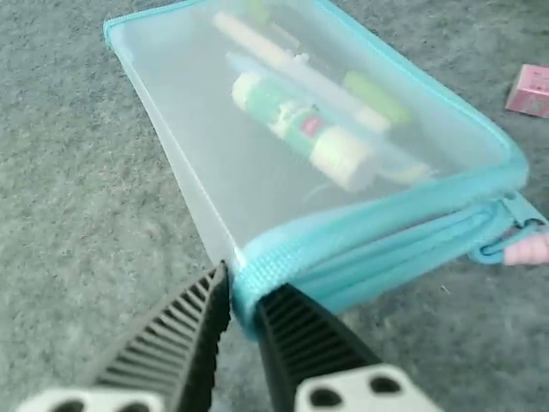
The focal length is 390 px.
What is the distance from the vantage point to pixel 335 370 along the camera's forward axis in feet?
0.260

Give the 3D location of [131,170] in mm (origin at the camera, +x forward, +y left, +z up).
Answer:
(224, 81, 22)

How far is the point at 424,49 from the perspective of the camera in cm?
21.5

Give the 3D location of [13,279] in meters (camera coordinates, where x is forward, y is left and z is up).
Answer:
(0.209, 0.140, -0.038)

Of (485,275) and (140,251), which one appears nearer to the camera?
(485,275)

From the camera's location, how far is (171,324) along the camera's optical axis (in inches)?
3.68

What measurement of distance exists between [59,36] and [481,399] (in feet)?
1.140

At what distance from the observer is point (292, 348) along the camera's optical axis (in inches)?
3.44

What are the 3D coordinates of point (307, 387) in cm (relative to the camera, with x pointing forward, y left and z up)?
(7.2, -0.6, -3.3)

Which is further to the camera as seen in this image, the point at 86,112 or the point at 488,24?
the point at 86,112

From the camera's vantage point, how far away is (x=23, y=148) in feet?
0.820

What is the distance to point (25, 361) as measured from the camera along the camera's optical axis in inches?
7.38

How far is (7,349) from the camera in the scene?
0.192 metres

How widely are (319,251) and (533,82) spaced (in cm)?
14.4

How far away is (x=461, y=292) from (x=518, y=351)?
29 millimetres

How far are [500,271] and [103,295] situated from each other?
0.183 metres

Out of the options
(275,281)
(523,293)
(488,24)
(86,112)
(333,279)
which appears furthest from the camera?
(86,112)

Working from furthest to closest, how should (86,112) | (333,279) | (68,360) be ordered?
(86,112), (68,360), (333,279)

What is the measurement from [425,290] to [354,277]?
49 millimetres

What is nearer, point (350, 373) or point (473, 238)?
point (350, 373)

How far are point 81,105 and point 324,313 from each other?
0.231 m

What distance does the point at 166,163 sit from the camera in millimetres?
221

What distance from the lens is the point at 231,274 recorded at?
0.391 ft
